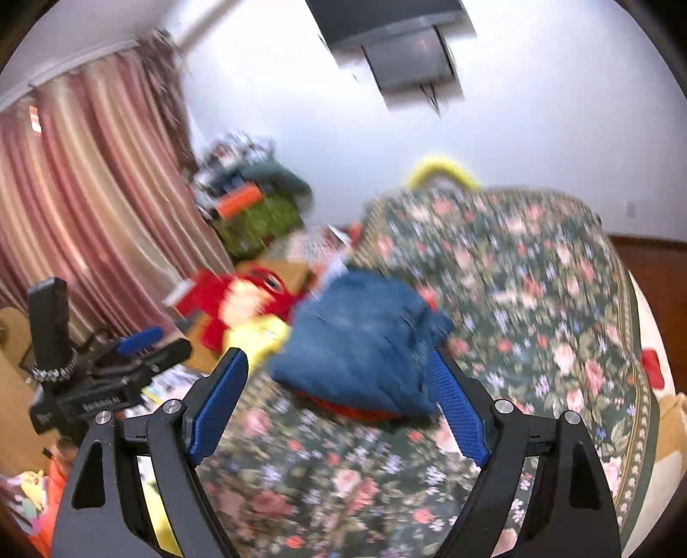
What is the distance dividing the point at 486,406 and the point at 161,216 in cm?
190.8

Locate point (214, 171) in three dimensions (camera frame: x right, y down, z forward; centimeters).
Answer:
(-80.0, -73.9, 151.3)

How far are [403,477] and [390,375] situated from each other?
0.128 metres

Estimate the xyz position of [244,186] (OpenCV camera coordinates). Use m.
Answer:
(-0.532, -0.566, 1.408)

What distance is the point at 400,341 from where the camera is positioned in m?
0.333

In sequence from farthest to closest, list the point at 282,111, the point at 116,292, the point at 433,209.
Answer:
the point at 282,111 > the point at 116,292 > the point at 433,209

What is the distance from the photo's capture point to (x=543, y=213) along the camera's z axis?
1.529 ft

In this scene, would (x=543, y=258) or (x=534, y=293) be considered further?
(x=543, y=258)

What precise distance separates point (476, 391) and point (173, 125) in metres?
2.284

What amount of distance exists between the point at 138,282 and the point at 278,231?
3.264ft

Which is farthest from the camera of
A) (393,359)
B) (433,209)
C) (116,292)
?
(116,292)

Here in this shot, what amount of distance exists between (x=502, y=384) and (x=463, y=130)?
128.7 cm

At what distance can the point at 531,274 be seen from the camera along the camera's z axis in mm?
404

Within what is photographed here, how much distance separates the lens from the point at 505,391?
0.866ft

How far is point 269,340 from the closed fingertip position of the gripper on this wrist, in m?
0.422

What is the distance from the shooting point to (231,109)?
1505 millimetres

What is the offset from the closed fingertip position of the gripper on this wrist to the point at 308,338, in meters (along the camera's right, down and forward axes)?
(-0.041, 0.043, 0.247)

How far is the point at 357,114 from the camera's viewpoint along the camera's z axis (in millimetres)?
1255

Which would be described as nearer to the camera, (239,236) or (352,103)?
(352,103)

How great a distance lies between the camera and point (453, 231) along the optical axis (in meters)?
0.588

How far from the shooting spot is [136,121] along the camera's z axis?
3.903 ft

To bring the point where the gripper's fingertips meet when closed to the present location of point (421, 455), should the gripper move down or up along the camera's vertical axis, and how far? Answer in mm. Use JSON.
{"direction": "down", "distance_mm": 163}

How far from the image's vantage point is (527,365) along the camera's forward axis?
0.904 feet

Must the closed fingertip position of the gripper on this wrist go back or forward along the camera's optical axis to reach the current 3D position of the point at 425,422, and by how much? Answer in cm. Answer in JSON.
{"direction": "forward", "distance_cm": 15.5}

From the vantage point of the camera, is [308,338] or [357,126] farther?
[357,126]

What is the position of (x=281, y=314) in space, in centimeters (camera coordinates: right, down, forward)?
(-14.1, 8.0, 67.4)

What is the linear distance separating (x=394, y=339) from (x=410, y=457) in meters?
0.155
